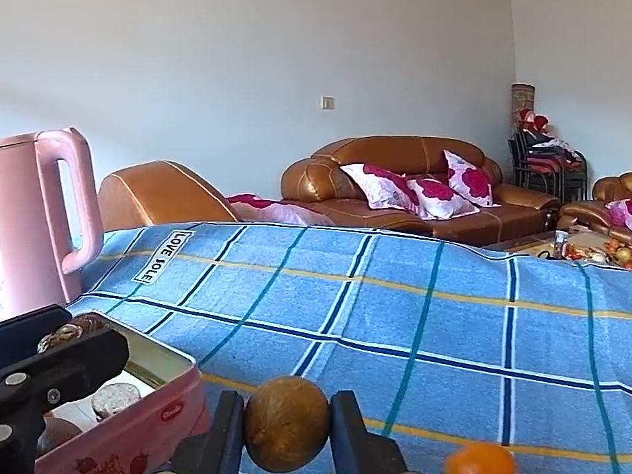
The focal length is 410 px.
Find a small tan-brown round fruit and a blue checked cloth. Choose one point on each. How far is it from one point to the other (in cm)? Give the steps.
Small tan-brown round fruit: at (287, 414), depth: about 11.0 cm
Blue checked cloth: at (578, 366), depth: about 26.7 cm
Offset in the image plane: about 23.9 cm
Depth offset = 26.7 - 11.0 = 15.7 cm
Distance = sqrt(offset in the image plane^2 + depth offset^2) = sqrt(23.9^2 + 15.7^2) = 28.6 cm
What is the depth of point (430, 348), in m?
0.313
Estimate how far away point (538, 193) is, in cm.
296.4
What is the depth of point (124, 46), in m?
1.912
